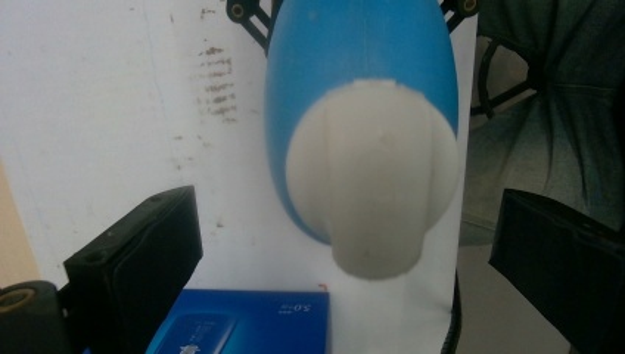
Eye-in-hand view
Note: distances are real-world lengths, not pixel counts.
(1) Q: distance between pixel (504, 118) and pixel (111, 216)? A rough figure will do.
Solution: 54 centimetres
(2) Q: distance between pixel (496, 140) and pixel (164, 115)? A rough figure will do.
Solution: 43 centimetres
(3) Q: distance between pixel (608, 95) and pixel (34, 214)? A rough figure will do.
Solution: 69 centimetres
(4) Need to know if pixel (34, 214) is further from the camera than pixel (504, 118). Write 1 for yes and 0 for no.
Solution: 0
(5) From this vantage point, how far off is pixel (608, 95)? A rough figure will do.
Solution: 37 centimetres
